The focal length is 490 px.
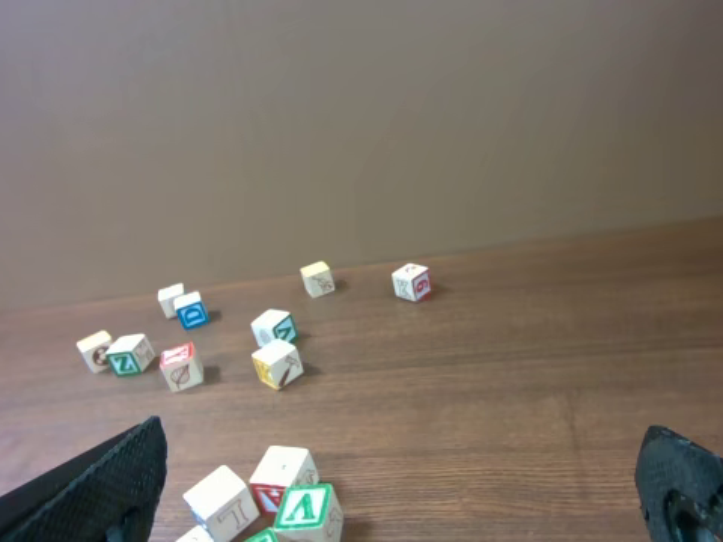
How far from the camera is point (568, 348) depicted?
39.7 centimetres

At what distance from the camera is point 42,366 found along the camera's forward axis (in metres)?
0.589

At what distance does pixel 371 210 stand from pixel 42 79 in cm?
42.0

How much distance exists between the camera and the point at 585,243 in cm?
56.1

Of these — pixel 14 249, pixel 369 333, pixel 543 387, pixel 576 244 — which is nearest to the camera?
pixel 543 387

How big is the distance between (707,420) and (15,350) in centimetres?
74.3

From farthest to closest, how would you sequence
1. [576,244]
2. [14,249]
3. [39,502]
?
[14,249], [576,244], [39,502]

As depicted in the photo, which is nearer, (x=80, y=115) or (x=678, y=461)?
(x=678, y=461)

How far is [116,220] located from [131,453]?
0.668 metres

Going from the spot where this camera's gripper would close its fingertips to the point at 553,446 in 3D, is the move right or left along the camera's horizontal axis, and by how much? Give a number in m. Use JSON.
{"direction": "right", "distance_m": 0.119}

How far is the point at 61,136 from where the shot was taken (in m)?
0.640

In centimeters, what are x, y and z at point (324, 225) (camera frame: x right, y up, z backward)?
(-4.6, 5.9, -63.8)

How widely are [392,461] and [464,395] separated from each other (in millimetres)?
80

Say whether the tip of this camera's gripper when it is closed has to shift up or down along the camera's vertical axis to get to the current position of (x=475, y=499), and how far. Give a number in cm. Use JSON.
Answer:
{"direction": "down", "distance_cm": 10.5}

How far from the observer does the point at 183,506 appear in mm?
346

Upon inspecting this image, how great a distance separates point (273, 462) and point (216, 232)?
41.0 centimetres

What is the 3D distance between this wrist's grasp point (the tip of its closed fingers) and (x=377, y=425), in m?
0.289

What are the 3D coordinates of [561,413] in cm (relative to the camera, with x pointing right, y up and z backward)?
(14.2, -10.1, -33.5)

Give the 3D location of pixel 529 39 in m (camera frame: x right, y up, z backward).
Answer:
(0.180, 0.248, -0.507)

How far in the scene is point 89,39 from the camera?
0.580m

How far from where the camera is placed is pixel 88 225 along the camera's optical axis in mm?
693

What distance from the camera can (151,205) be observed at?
2.178ft

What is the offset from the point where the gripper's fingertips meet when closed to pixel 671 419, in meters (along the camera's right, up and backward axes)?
(0.198, -0.064, -0.212)

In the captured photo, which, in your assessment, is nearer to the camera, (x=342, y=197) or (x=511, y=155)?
(x=511, y=155)

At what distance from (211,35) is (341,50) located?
0.146m

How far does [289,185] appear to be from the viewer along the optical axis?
0.622 m

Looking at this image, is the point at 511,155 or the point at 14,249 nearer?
the point at 511,155
